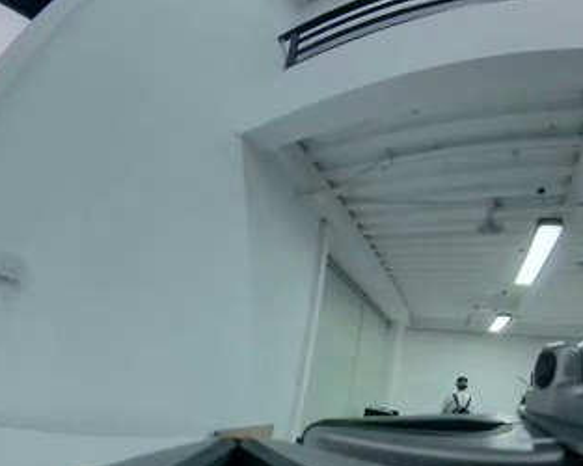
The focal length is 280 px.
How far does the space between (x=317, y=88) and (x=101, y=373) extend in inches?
64.40

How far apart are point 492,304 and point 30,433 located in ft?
16.723

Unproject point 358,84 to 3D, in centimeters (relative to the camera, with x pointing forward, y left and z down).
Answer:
(132.7, -32.6, -69.9)

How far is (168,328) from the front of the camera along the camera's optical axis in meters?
1.044

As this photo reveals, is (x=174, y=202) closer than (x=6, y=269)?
No

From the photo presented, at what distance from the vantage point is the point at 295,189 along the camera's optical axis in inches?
82.85

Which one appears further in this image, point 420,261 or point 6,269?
point 420,261

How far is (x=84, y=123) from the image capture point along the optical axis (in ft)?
2.835

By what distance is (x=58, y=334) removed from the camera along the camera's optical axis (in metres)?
0.669

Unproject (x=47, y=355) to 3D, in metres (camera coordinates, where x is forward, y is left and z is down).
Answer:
(0.620, 0.770, 0.357)

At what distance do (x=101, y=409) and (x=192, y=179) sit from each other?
1063 millimetres

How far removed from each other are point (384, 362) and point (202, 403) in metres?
4.361

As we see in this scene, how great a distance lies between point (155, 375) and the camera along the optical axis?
3.091 ft

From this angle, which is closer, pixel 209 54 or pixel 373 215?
pixel 209 54

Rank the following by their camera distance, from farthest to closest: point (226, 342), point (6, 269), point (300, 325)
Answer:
point (300, 325)
point (226, 342)
point (6, 269)

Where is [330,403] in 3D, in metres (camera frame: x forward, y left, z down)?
(2.725, -0.496, 1.823)

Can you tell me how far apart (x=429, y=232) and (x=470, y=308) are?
8.019 feet

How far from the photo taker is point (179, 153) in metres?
1.233

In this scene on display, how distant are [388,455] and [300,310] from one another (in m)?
1.989

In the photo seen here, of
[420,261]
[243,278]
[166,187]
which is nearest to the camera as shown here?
[166,187]

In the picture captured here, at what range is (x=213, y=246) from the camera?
4.384ft

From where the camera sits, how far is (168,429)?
36.71 inches

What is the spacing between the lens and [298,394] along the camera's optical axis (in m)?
1.836
